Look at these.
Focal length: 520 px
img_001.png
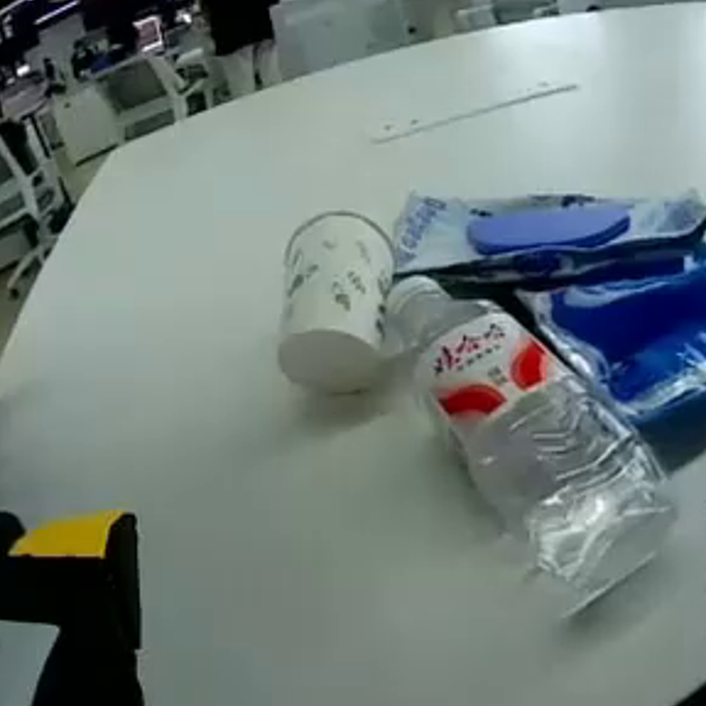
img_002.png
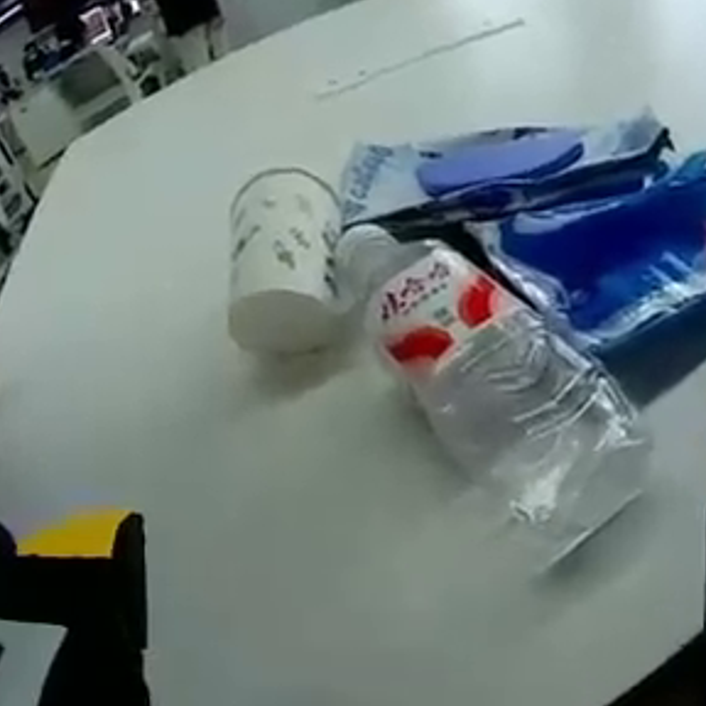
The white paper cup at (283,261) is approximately 5.2 cm in width.
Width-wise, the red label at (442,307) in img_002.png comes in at 4.4 cm.
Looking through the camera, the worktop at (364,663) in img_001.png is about 15.6 cm away.
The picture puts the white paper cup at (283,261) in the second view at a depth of 23.6 cm.
